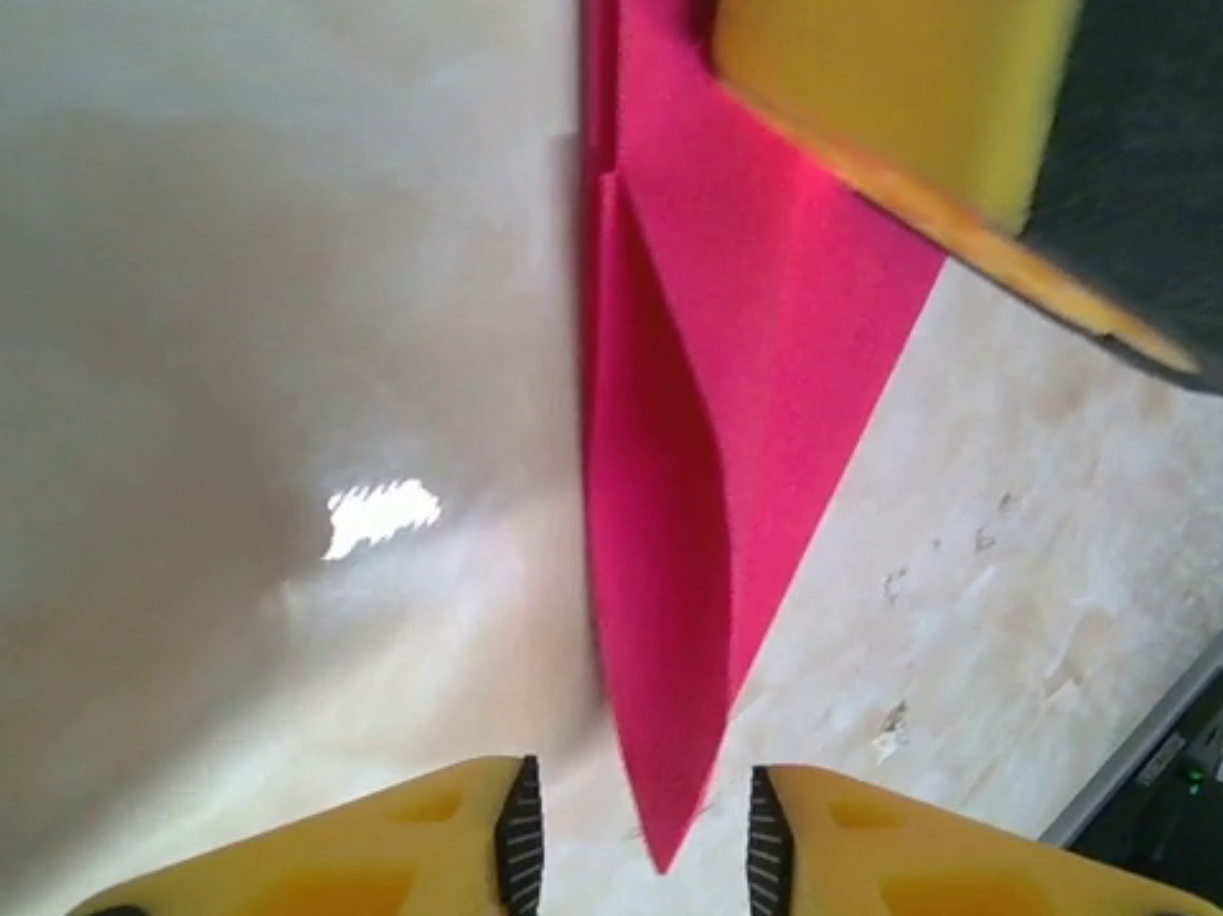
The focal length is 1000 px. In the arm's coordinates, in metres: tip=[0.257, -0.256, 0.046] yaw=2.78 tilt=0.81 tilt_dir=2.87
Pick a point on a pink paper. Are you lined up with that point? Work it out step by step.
Pink paper: at (753, 296)
Spot straight below the gripper: (436, 664)
Error right in the image ≈ 0.049 m
Error up in the image ≈ 0.035 m
Image right, in the arm's axes = (cos(yaw), sin(yaw)) = (cos(2.78), sin(2.78)) = (-0.935, 0.354)
Image up, in the arm's axes = (-sin(yaw), cos(yaw)) = (-0.354, -0.935)
Move = error right * image right + error up * image up = 0.049 * (-0.935, 0.354) + 0.035 * (-0.354, -0.935) = (-0.058, -0.015) m
Target = tip + move = (0.257, -0.256) + (-0.058, -0.015) = (0.199, -0.271) m
Length of the move = sqrt((-0.058)^2 + (-0.015)^2) = 0.060 m
Lined up (within 0.02 m)? 0.060 >= 0.02, so no
